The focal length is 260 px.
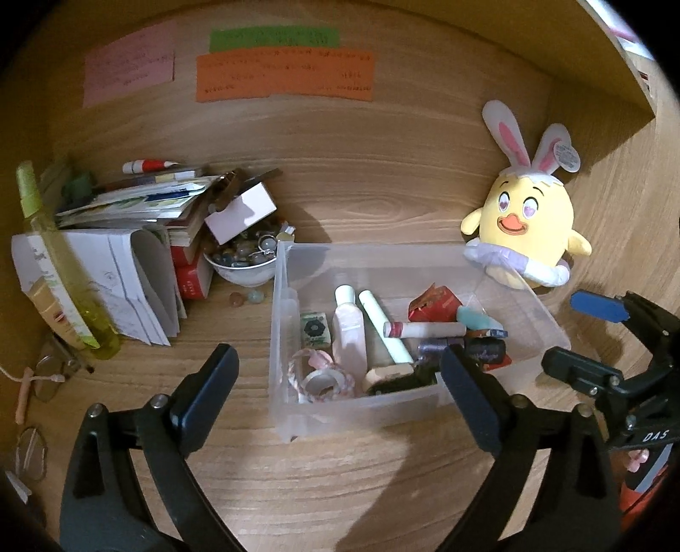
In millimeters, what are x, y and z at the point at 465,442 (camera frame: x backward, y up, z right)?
(-172, -146, 109)

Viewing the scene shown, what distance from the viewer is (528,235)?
270 mm

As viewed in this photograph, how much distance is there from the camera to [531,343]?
0.707 ft

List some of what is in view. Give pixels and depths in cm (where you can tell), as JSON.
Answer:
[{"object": "pink bottle", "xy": [349, 336], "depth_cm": 23.9}, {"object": "green spray bottle", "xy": [55, 263]}, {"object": "clear plastic bin", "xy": [280, 340]}, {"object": "small pink box", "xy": [240, 212], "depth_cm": 24.7}, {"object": "red packet", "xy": [433, 304], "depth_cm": 26.2}]

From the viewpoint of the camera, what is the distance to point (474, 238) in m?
0.405

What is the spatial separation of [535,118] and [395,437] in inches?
19.79

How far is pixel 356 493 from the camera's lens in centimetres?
14.2

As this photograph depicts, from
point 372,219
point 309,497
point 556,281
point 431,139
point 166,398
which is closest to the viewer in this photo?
point 166,398

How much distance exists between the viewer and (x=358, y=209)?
1.165 ft

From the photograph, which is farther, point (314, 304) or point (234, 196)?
point (314, 304)

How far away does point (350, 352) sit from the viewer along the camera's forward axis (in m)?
0.225

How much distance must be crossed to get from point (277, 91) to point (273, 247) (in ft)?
0.593

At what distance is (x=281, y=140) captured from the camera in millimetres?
276

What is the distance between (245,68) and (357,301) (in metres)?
0.299

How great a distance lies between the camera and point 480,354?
0.686 feet

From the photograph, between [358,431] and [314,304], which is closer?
[358,431]

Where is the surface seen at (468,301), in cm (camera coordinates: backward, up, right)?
(-31.4, -3.5, 17.1)

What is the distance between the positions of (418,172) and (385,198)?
0.200 ft
